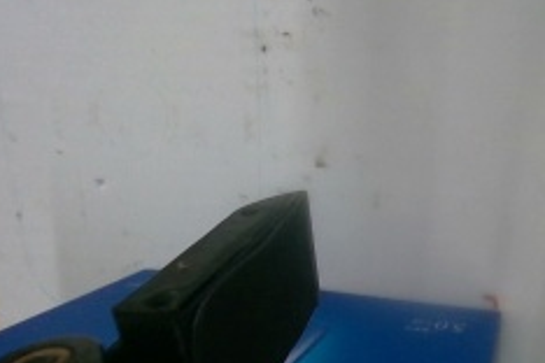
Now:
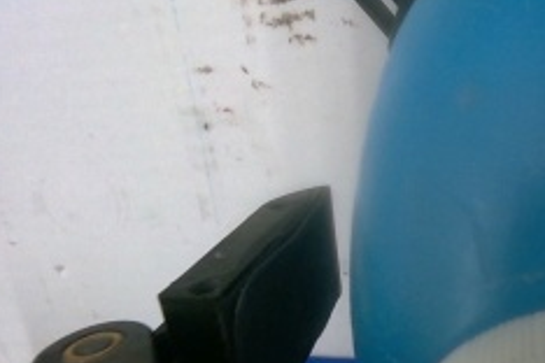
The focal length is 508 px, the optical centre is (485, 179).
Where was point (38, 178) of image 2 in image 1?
[97, 88]
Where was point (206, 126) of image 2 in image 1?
[263, 49]
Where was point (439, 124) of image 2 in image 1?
out of view
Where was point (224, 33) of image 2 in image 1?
out of view
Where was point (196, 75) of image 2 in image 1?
out of view
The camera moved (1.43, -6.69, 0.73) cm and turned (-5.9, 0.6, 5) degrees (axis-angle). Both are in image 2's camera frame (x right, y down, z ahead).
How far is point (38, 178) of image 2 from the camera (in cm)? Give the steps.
Match in image 1: (97, 88)
Lens distortion: small
Without the rotation = (97, 88) rotated by (5.9, -0.6, -5) degrees = (71, 68)
Disparity in y = 68 - 178 = -110 px
Pixels from centre = 68 - 179 = -111 px
Depth = (focal length · move down - pixels from centre · move ahead) / disparity = (508 · (-6.69) - (-111) · 0.73) / (-110) = (-3398.52 - (-81.03)) / (-110) = -3317.49 / (-110) = 30.2 cm
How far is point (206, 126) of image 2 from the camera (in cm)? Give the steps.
Match in image 1: (263, 49)
Lens distortion: small
Without the rotation = (263, 49) rotated by (5.9, -0.6, -5) degrees = (237, 12)
Disparity in y = 12 - 126 = -114 px
Pixels from centre = 12 - 179 = -167 px
Depth = (focal length · move down - pixels from centre · move ahead) / disparity = (508 · (-6.69) - (-167) · 0.73) / (-114) = (-3398.52 - (-121.91)) / (-114) = -3276.61 / (-114) = 28.7 cm
